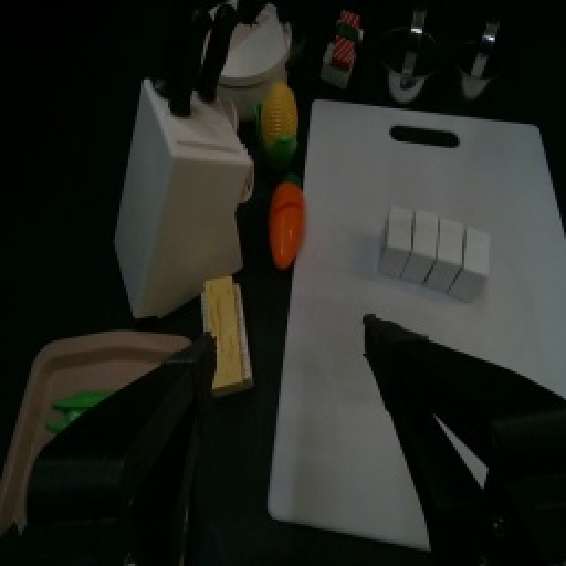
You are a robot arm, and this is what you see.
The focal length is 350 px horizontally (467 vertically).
Question: Moving a pointer rightward across the image, is the carrot reached after the block at pixel <177, 189>?
Answer: Yes

Question: If a scanner moves across this frame right to left, which of the block at pixel <177, 189> or the carrot gets scanned earlier?
Answer: The carrot

Question: If the tray at pixel <56, 376> slid sideways at a constant speed, which way, left or right, would get it out of the photo sooner?
Answer: Left

